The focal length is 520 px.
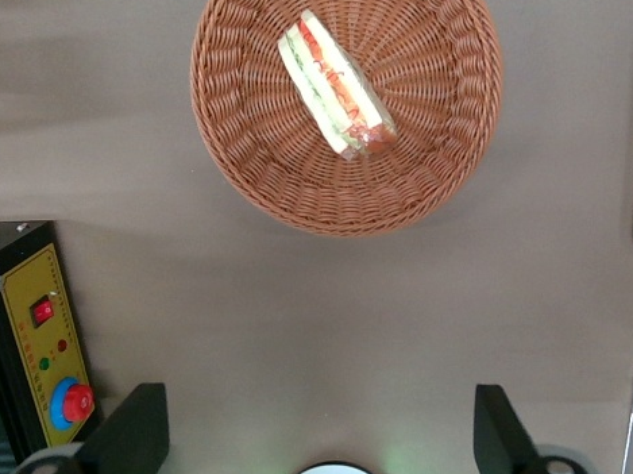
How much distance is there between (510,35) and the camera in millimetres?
505

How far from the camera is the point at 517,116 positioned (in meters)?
0.53

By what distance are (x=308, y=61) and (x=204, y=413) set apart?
481mm

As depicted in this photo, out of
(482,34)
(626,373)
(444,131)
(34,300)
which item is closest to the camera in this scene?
(482,34)

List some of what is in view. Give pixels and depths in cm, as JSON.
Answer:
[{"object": "sandwich", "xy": [334, 89], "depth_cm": 44.7}, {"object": "black appliance", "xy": [10, 339], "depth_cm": 55.3}, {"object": "round reddish-brown wicker basket", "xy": [239, 150], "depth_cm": 54.1}]

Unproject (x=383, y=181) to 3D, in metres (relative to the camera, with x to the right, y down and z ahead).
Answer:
(0.073, -0.059, 0.556)

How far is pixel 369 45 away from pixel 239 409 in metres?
0.48

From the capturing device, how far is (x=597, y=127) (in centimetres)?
52.8

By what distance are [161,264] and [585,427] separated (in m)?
0.58

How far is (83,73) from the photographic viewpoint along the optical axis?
1.849 feet

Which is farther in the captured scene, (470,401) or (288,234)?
(470,401)

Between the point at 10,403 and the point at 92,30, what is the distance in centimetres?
38.9

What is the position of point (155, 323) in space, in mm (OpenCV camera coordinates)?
(-196, 106, 668)

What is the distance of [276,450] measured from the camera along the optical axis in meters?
0.72

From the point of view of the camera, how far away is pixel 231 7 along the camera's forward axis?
1.585 ft

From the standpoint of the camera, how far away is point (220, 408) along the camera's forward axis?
2.320 feet

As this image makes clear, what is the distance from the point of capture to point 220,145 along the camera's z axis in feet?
1.72

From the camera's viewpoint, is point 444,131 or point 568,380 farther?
point 568,380
